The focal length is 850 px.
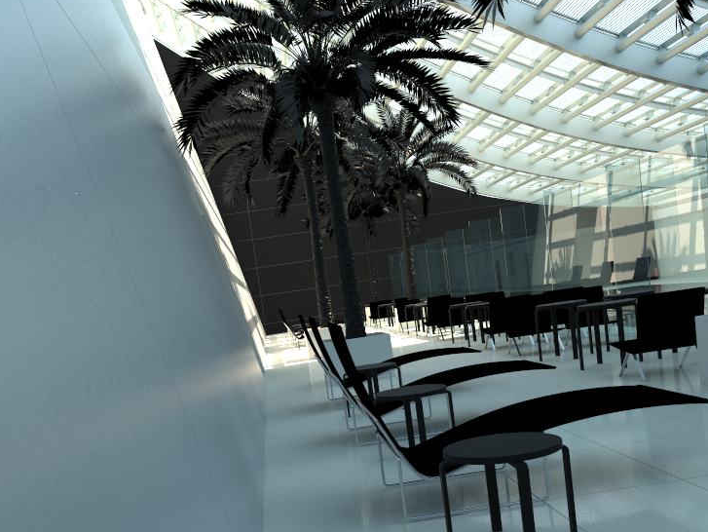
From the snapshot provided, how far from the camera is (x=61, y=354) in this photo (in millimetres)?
2029

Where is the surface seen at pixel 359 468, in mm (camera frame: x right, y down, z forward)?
(49, 1523, 6306)

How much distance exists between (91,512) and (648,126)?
25071mm

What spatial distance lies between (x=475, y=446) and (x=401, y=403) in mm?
3287

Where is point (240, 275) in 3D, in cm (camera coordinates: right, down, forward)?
(-395, 33, 2961)

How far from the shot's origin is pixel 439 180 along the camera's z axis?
38064 mm

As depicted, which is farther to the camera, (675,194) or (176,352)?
(675,194)

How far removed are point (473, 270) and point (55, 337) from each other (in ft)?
72.1

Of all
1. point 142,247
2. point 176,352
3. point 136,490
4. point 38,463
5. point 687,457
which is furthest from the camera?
point 687,457

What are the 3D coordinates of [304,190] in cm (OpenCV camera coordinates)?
(-219, -321, 3799)

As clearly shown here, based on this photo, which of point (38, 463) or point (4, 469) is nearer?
point (4, 469)

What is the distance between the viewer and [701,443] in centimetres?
569

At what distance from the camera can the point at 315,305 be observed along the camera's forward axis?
37.8 metres

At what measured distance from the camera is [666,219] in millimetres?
12422

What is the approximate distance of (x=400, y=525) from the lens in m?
4.60

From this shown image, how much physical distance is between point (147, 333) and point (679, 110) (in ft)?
71.9

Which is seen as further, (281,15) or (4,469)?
(281,15)

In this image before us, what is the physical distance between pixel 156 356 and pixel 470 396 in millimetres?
6417

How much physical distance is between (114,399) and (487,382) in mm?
8489

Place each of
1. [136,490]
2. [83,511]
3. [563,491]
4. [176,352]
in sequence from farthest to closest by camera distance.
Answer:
[563,491] → [176,352] → [136,490] → [83,511]

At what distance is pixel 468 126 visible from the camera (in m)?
29.7

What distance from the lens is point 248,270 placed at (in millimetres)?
37560

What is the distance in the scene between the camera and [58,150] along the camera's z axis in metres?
3.16
